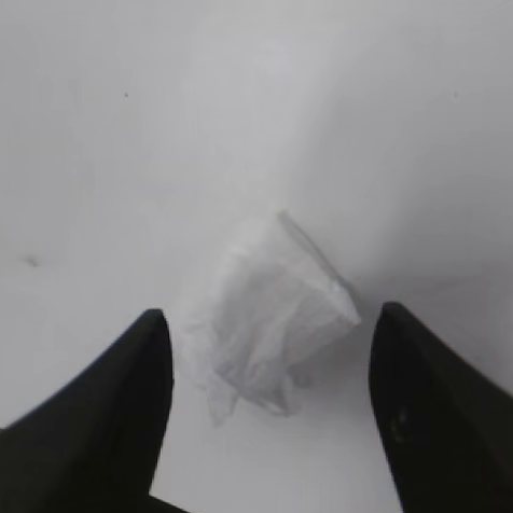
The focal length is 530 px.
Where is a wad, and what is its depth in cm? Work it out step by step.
Location: (269, 317)
Opposite edges: (199, 278), (304, 359)
Apparent size = sqrt((304 - 199)**2 + (359 - 278)**2) = 133 px
Actual size ~ 4.7 cm
Depth = focal length * actual size / apparent size = 530 * 4.7 / 133 = 18.7 cm
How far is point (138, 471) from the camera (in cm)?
9.5
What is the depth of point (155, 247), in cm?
18.6
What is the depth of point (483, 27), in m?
0.152
